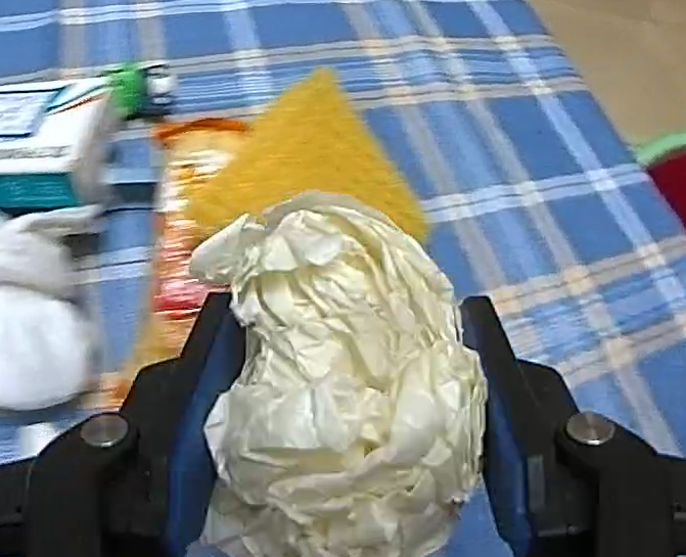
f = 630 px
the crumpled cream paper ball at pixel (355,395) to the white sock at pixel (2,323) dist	0.127 metres
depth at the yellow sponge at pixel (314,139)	0.206 metres
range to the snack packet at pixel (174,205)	0.197 metres
